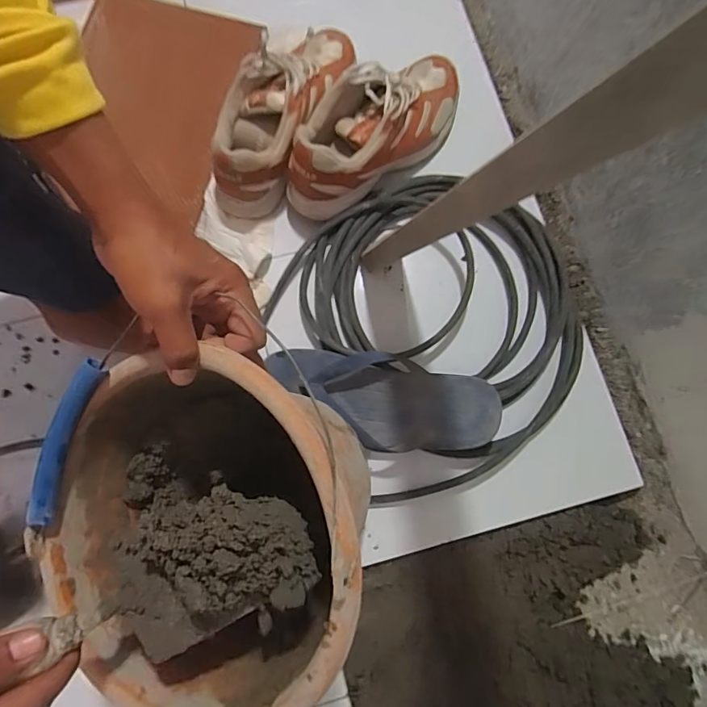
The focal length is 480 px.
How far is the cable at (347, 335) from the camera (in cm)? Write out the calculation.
Opposite edges: (363, 198), (515, 454)
Actual size across the line of sight ≈ 36.7 cm
Size in pixels = √((515 − 363)² + (454 − 198)²) = 298 px
Distance from the camera = focal length × actual size ÷ size in pixels = 480 × 36.7 ÷ 298 = 59.1 cm
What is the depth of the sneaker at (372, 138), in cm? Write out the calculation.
Opposite edges: (286, 186), (458, 80)
Actual size across the line of sight ≈ 25.8 cm
Size in pixels = √((458 − 286)² + (186 − 80)²) = 202 px
Distance from the camera = focal length × actual size ÷ size in pixels = 480 × 25.8 ÷ 202 = 61.3 cm
